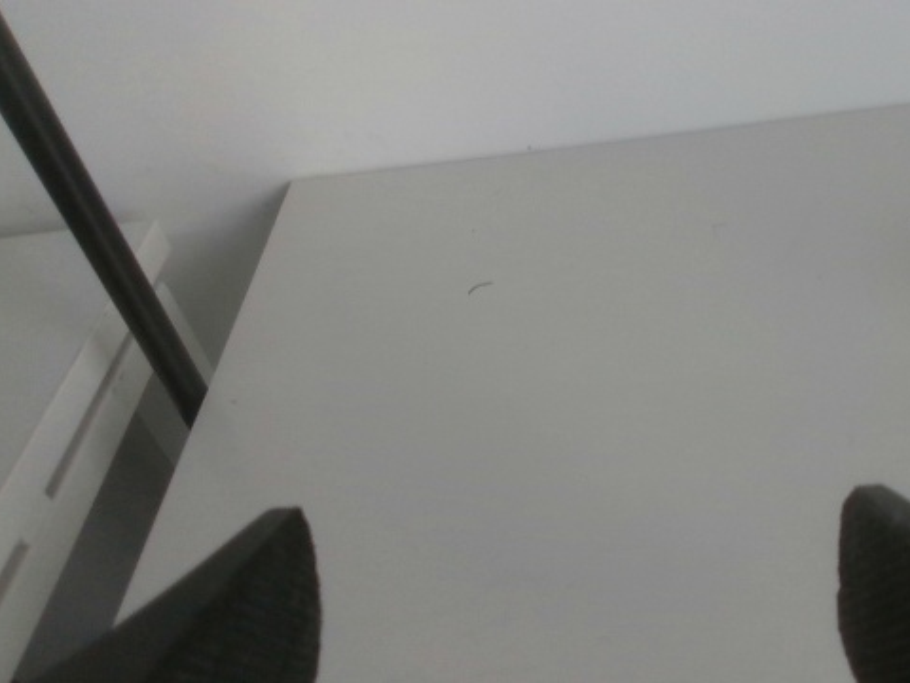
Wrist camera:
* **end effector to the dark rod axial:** 28 cm
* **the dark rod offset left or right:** left by 23 cm
